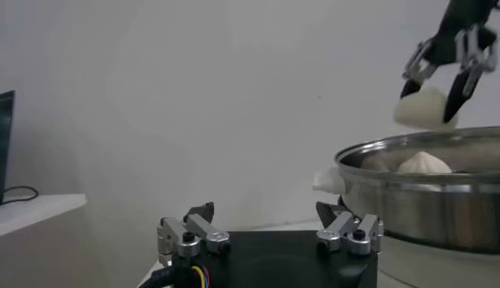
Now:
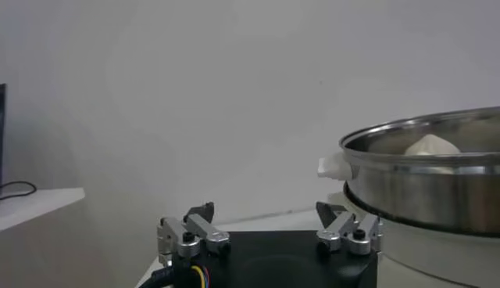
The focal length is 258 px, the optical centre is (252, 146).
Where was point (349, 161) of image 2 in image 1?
[343, 176]
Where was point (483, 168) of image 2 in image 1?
[469, 187]
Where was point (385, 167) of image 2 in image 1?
[377, 183]
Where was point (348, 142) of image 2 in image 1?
[342, 157]
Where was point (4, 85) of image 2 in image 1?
[13, 92]
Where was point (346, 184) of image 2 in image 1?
[340, 198]
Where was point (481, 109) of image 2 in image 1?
[472, 129]
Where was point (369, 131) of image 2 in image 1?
[364, 146]
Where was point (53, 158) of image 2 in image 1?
[55, 163]
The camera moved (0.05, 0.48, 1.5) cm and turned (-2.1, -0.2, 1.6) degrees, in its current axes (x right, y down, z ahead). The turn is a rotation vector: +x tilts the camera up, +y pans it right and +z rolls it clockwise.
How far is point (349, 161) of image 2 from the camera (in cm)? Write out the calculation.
Match in image 1: (343, 176)
Lens distortion: small
Without the rotation = (343, 176) rotated by (2.1, 0.2, -1.6) degrees = (344, 164)
Disparity in x = 344 - 349 = -5 px, too small to triangulate
Estimated depth ≈ 32.0 cm
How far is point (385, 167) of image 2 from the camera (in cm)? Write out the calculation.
Match in image 1: (377, 183)
Lens distortion: small
Without the rotation = (377, 183) rotated by (2.1, 0.2, -1.6) degrees = (378, 170)
Disparity in x = 378 - 385 = -7 px, too small to triangulate
Estimated depth ≈ 26.4 cm
